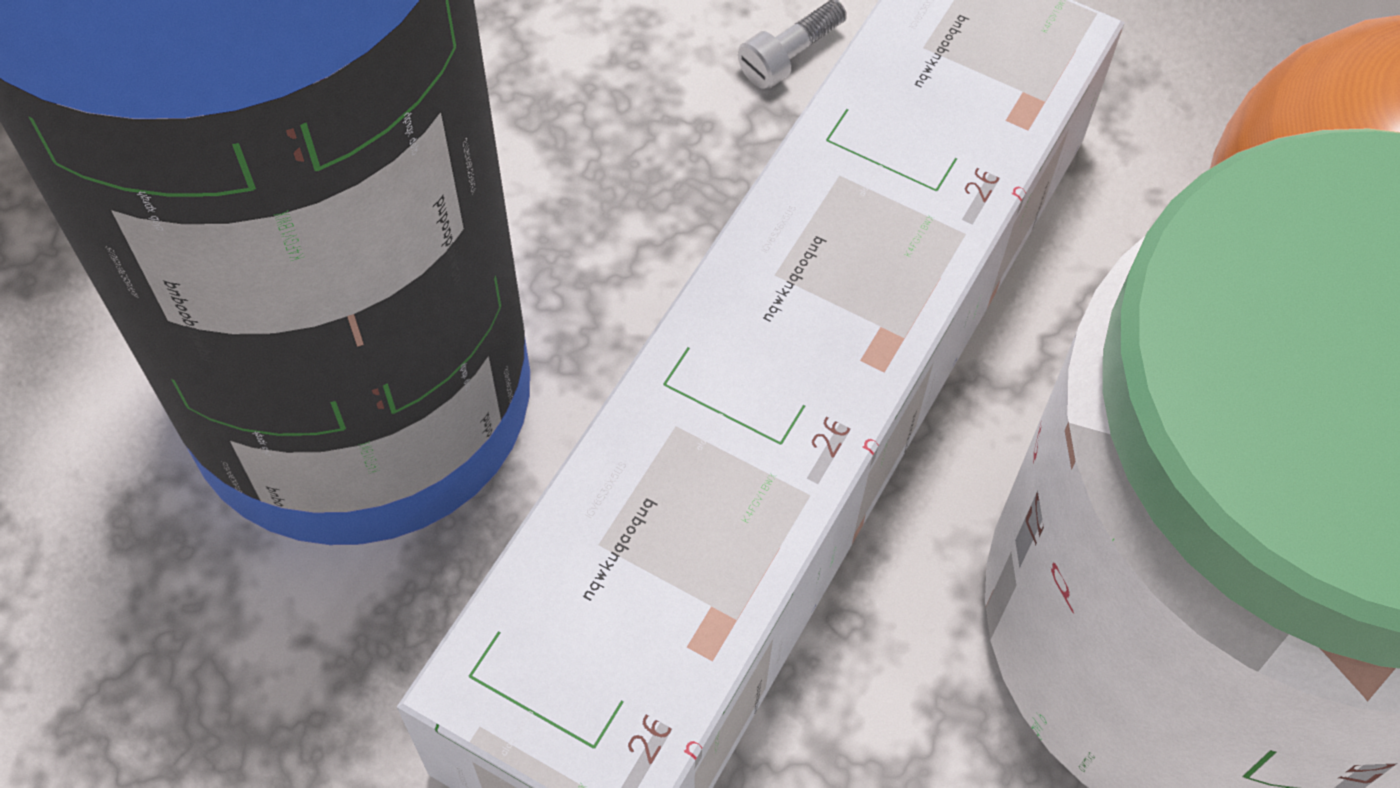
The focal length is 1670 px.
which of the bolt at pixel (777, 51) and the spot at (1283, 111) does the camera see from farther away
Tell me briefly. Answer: Looks like the bolt at pixel (777, 51).
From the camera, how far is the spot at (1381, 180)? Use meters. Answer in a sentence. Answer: It's roughly 0.235 meters from the lens.
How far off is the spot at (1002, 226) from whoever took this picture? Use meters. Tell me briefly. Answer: 0.302 meters or so.
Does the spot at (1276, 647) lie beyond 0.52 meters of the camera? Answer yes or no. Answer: no
